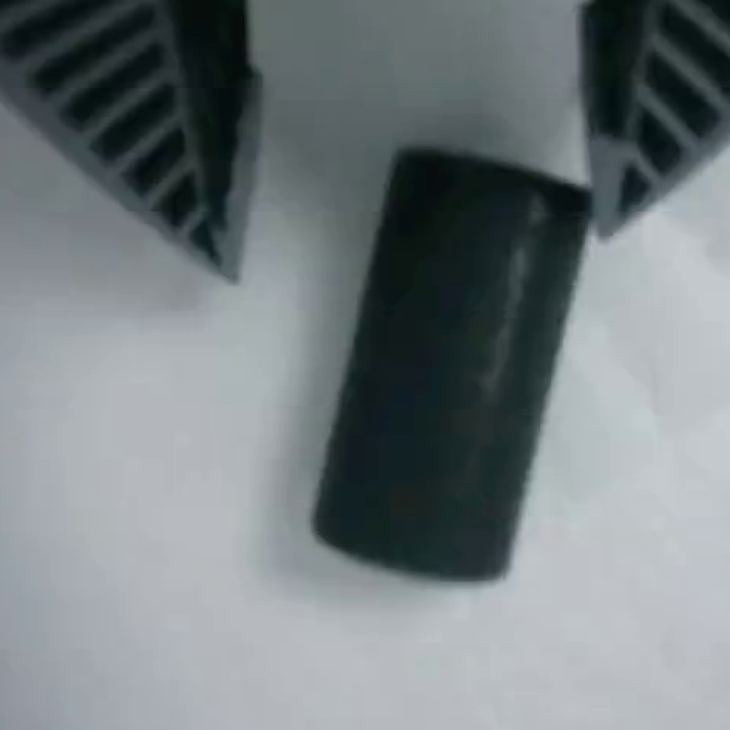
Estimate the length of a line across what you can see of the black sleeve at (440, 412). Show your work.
Real size ≈ 6.6 cm
Edge pixels: (404, 571), (499, 161)
Size in the image = sqrt((499 - 404)^2 + (571 - 161)^2) = 421 px
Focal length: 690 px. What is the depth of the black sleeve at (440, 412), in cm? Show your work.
Depth = focal length * real size / size in the image = 690 * 6.6 / 421 = 10.8 cm
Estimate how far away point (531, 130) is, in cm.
14.2
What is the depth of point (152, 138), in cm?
8.4
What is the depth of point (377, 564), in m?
0.110
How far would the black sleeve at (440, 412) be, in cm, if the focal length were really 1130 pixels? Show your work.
Depth = focal length * real size / size in the image = 1130 * 6.6 / 421 = 17.7 cm
